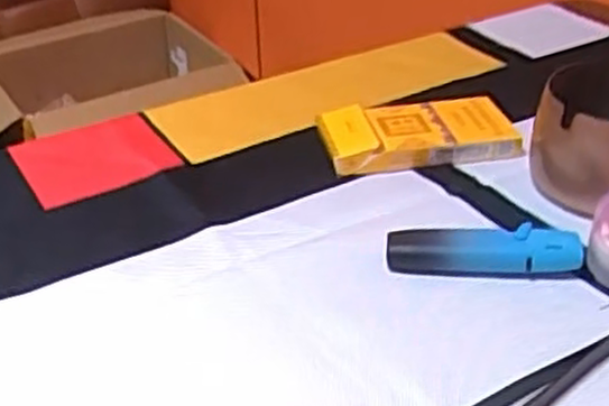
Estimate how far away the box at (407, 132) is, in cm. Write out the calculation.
Edge pixels: (324, 145), (515, 127)
Actual size: about 10.6 cm
Size in pixels = sqrt((515 - 324)^2 + (145 - 127)^2) = 192 px
Focal length: about 860 px
Distance from the camera = focal length * actual size / size in pixels = 860 * 10.6 / 192 = 47.5 cm
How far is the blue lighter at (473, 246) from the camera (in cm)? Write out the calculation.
Edge pixels: (385, 249), (584, 249)
Actual size: about 8.9 cm
Size in pixels = 584 - 385 = 199 px
Distance from the camera = focal length * actual size / size in pixels = 860 * 8.9 / 199 = 38.5 cm
